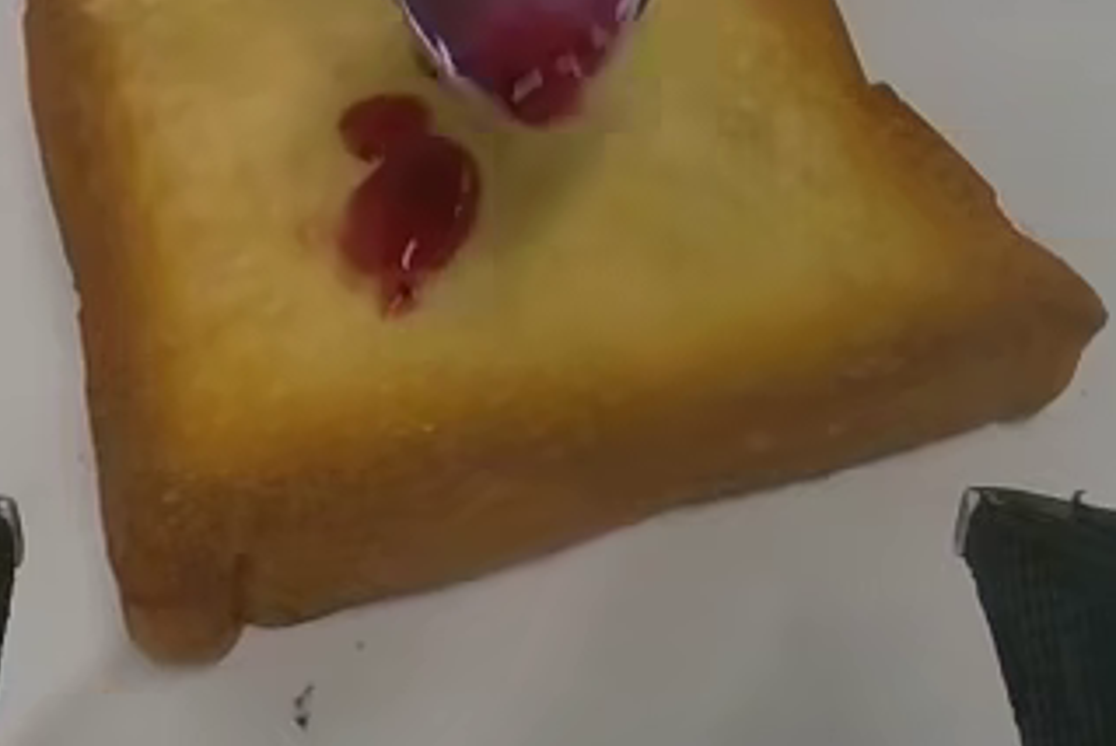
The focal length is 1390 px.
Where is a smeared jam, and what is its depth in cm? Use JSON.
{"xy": [407, 218], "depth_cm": 16.3}
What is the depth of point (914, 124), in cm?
16.8
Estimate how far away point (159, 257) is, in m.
0.161
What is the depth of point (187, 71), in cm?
17.8
